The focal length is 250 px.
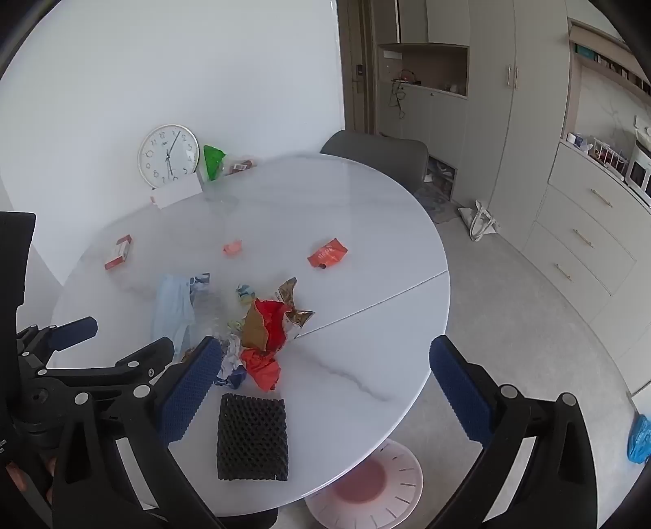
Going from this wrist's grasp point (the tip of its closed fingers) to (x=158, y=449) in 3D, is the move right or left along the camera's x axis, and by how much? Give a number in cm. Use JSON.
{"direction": "left", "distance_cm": 4.7}

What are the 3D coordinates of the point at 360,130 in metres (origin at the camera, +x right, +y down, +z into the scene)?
(0.430, -1.649, 2.686)

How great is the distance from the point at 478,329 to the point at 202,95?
5.460 feet

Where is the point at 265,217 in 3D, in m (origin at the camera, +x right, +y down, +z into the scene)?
(-0.161, -0.138, 0.661)

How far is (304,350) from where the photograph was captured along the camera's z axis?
1.258ft

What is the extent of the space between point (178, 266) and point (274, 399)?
421 millimetres

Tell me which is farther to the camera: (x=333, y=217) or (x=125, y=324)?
(x=333, y=217)

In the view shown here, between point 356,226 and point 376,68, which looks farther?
point 376,68

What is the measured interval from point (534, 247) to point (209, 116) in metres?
2.056

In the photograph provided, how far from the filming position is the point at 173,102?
2.074ft

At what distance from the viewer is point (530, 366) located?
36.63 inches

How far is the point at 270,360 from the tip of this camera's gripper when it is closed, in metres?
0.237

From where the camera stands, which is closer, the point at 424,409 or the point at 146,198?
the point at 146,198

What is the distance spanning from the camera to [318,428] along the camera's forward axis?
0.967ft

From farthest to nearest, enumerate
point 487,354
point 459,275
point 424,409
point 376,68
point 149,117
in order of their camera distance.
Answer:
point 376,68 → point 459,275 → point 487,354 → point 424,409 → point 149,117

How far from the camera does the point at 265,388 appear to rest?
31.4 cm

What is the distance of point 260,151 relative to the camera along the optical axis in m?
0.927

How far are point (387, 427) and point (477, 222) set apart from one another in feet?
6.038

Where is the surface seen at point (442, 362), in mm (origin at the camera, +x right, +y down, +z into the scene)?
(52, 42, 98)

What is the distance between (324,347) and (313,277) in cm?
15.2

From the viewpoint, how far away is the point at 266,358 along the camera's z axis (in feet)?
1.092

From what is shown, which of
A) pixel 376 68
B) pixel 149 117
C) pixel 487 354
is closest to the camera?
pixel 149 117

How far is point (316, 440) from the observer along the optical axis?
28.2 cm

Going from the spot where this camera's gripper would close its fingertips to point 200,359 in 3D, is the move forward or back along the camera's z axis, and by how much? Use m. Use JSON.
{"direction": "back", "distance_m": 0.035}

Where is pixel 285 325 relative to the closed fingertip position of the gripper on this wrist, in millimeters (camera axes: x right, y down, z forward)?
(-64, 56, 266)

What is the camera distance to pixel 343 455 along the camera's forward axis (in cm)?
26.5

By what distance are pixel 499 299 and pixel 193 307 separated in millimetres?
1565
